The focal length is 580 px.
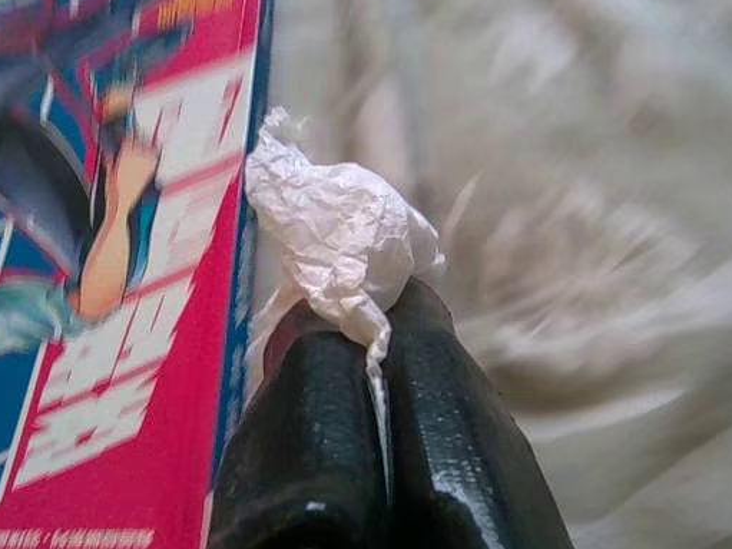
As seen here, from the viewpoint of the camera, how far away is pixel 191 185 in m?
0.156

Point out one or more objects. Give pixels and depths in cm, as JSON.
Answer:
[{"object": "crumpled white tissue", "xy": [338, 237], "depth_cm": 10.2}]

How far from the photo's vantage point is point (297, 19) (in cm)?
19.5

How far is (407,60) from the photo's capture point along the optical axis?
184 mm

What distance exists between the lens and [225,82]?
0.174m

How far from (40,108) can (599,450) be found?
0.185 meters

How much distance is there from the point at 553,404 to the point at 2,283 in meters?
0.144

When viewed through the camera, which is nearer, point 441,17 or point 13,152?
point 13,152

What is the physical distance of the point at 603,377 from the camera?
0.136m

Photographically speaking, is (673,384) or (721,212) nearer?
(673,384)

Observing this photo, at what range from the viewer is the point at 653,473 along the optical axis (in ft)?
0.410

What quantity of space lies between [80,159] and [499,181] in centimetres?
12.1

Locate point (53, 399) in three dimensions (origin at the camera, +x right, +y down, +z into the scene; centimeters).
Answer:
(-7.3, 2.9, 13.0)

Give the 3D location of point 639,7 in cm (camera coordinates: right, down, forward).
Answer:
(8.9, -8.7, 19.0)

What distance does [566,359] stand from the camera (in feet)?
0.457

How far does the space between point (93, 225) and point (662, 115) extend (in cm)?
16.4

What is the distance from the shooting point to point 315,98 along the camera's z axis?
0.179 m

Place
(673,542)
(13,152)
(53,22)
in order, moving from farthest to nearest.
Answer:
(53,22)
(13,152)
(673,542)
